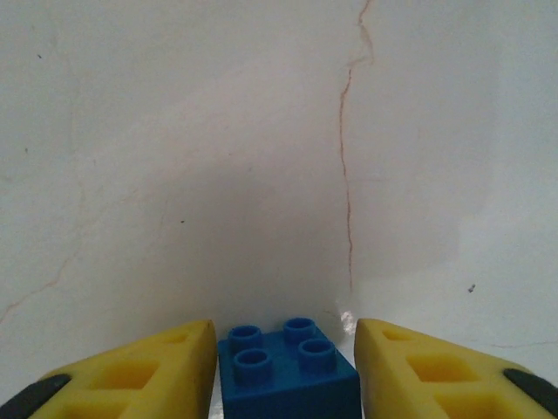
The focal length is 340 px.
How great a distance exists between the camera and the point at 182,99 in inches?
3.86

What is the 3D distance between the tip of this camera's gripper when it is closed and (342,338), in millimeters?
26

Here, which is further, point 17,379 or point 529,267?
point 529,267

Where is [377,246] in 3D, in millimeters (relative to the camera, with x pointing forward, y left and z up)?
(112, -32, -12)

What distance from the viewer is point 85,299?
0.094 meters

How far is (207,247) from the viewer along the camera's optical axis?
0.331 feet

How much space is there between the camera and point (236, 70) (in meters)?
0.101

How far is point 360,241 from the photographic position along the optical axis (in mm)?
111

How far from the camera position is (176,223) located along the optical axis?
99 millimetres

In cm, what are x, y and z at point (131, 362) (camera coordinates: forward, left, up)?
(7.1, 3.1, -3.2)

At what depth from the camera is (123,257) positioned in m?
0.096

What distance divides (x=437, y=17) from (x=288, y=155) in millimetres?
70

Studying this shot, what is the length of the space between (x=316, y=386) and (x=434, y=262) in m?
0.066

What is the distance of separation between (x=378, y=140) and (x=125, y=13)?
8.3 centimetres

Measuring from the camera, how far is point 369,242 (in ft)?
0.366

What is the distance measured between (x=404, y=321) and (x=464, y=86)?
3.27 inches

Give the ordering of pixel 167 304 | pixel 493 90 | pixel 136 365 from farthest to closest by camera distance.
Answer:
pixel 493 90
pixel 167 304
pixel 136 365

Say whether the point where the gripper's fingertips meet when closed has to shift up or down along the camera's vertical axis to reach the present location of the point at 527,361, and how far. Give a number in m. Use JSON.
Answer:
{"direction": "down", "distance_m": 0.022}

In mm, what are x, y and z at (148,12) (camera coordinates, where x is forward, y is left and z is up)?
(95, 37, 55)

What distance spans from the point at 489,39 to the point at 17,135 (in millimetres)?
151

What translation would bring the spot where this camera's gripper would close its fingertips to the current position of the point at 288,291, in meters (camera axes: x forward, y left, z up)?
(0.013, -0.001, 0.009)

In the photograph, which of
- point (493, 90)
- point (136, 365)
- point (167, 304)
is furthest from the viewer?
point (493, 90)

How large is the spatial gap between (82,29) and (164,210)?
54mm

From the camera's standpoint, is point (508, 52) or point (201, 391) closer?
point (201, 391)

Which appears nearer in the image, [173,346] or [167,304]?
[173,346]

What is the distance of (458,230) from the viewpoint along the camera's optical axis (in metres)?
0.118

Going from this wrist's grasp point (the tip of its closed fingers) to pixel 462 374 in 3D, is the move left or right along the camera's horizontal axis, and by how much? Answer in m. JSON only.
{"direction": "right", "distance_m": 0.034}
